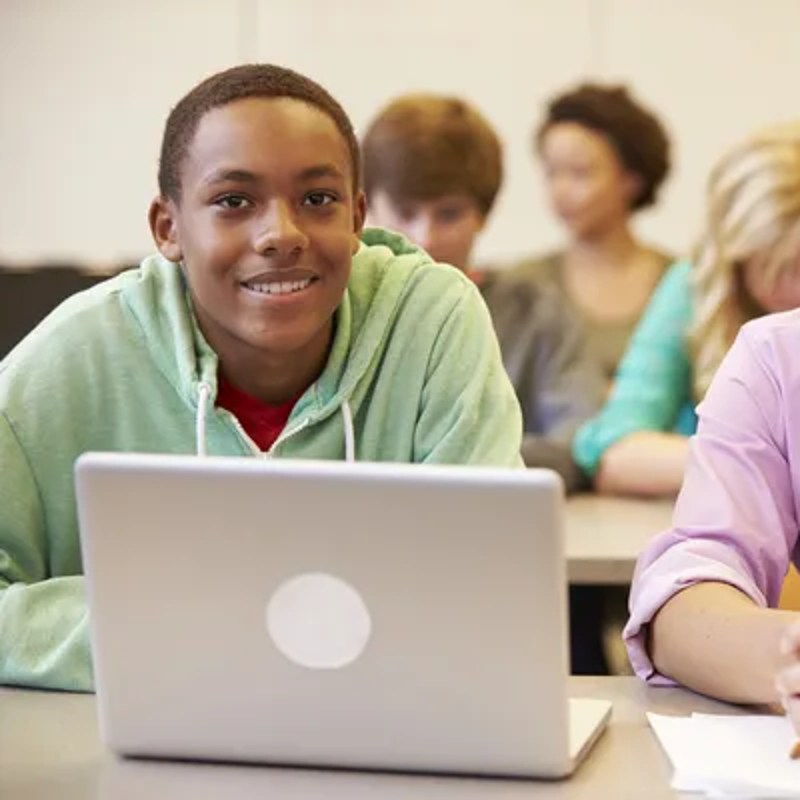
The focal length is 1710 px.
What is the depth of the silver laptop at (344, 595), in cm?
121.6
